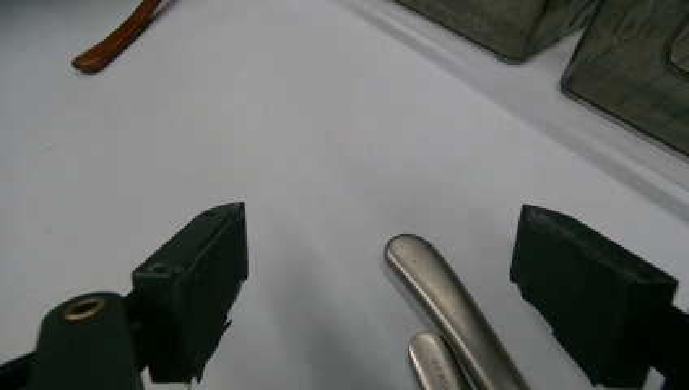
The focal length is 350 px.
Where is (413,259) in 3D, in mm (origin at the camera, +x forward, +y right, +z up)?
(127, 25, -23)

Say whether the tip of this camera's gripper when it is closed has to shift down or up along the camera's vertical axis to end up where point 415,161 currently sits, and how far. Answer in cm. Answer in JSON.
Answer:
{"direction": "up", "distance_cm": 2.2}

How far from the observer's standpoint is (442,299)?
0.118 metres

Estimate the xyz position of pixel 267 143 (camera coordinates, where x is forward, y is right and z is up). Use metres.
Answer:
(0.174, -0.038, 0.025)

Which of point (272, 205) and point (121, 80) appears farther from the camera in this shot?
point (121, 80)

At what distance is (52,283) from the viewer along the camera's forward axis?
136mm

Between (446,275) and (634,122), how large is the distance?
4.72 inches

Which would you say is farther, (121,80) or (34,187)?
(121,80)

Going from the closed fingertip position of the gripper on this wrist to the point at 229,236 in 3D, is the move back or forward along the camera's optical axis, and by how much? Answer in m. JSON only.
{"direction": "back", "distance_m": 0.034}

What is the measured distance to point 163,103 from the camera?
7.87 inches

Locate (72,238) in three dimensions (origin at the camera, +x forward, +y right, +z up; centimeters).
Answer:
(14.8, -11.5, -1.8)

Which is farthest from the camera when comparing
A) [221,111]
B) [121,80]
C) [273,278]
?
[121,80]

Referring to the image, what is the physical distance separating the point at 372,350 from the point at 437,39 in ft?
0.608

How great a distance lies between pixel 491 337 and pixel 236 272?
0.266 feet

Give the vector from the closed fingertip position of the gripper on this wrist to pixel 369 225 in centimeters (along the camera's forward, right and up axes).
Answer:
(2.9, 0.1, -0.6)

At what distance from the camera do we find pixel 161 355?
6.1cm

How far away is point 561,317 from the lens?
0.077 metres

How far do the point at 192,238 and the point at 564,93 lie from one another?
190mm

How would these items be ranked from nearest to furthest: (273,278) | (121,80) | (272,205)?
(273,278)
(272,205)
(121,80)

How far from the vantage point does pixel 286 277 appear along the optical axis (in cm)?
13.1

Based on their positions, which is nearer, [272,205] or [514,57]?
[272,205]

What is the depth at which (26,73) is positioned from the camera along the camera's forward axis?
0.228 m

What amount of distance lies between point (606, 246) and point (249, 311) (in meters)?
0.106

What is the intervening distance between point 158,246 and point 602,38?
208 mm

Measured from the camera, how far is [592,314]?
6.8cm

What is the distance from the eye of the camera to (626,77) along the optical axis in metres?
0.153

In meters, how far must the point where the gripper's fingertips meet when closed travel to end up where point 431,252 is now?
0.032
